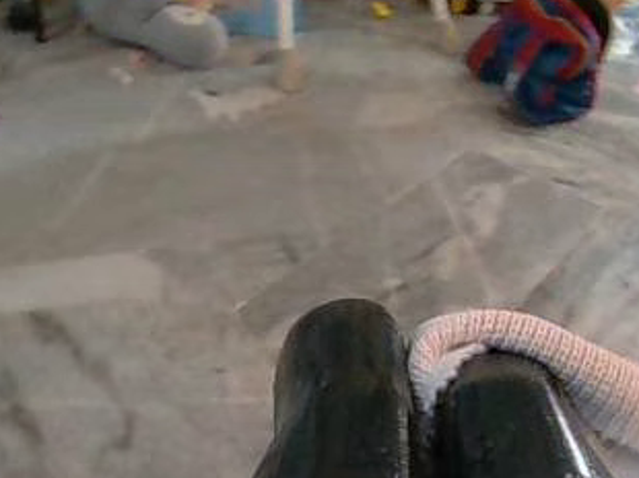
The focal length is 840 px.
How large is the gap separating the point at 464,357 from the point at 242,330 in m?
1.166

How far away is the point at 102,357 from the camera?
1.159 metres

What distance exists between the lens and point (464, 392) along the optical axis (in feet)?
0.249

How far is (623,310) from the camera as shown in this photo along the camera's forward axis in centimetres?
138.5

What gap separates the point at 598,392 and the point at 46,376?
44.12 inches

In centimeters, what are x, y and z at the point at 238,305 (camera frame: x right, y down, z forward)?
(-12.3, 10.3, 127.5)

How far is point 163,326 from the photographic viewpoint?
1223 mm

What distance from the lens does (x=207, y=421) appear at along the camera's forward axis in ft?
3.567

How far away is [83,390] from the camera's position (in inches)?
43.56

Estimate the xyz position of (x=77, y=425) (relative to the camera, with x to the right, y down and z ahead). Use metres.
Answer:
(-0.307, 0.238, 1.057)

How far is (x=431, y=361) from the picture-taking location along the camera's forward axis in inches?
3.21

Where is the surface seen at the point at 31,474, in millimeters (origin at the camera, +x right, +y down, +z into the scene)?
(-343, 282, 989)

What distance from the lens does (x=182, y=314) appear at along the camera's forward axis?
4.092 ft

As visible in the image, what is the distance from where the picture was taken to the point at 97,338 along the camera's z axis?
118.5 cm
